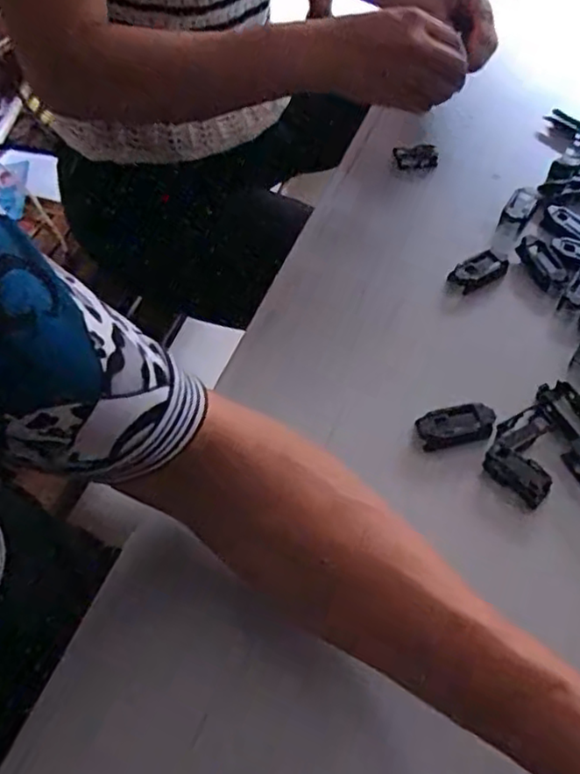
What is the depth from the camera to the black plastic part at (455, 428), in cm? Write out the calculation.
Edges: (414, 435), (495, 416)
Actual span parallel to the image plane ≈ 5.3 cm
Apparent span = √((495 - 414)² + (435 - 416)²) = 83 px
Focal length ≈ 650 px
Distance from the camera = focal length · actual span / apparent span = 650 · 5.3 / 83 = 41.5 cm
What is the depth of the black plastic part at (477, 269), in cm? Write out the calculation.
Edges: (448, 285), (508, 258)
Actual span parallel to the image plane ≈ 5.0 cm
Apparent span = √((508 - 448)² + (285 - 258)²) = 66 px
Distance from the camera = focal length · actual span / apparent span = 650 · 5.0 / 66 = 49.2 cm
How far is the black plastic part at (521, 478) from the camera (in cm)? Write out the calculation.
Edges: (487, 450), (546, 497)
Actual span parallel to the image plane ≈ 4.6 cm
Apparent span = √((546 - 487)² + (497 - 450)²) = 75 px
Distance from the camera = focal length · actual span / apparent span = 650 · 4.6 / 75 = 39.9 cm
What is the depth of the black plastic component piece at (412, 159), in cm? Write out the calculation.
Edges: (392, 160), (438, 155)
Actual span parallel to the image plane ≈ 4.2 cm
Apparent span = √((438 - 392)² + (160 - 155)²) = 46 px
Distance from the camera = focal length · actual span / apparent span = 650 · 4.2 / 46 = 59.3 cm
